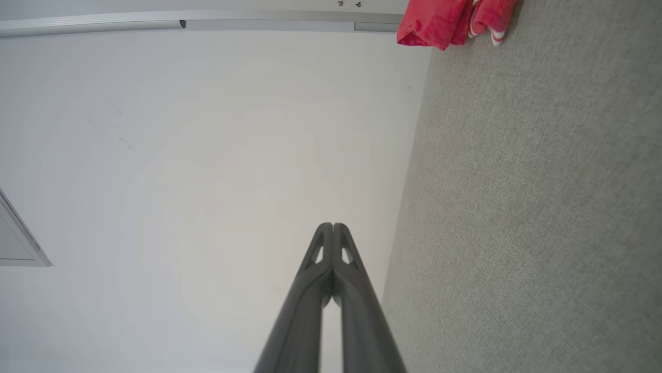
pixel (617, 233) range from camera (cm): 10.6
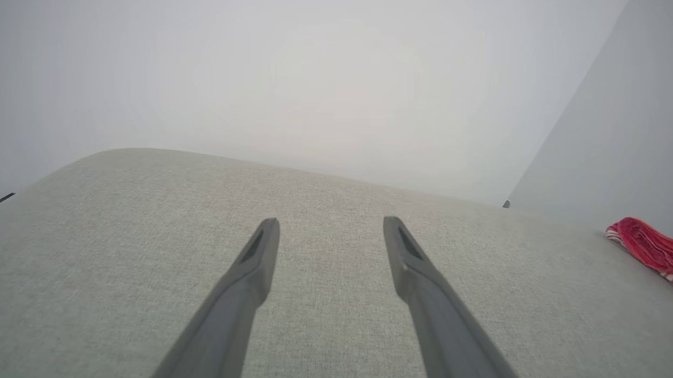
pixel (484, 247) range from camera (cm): 31.3
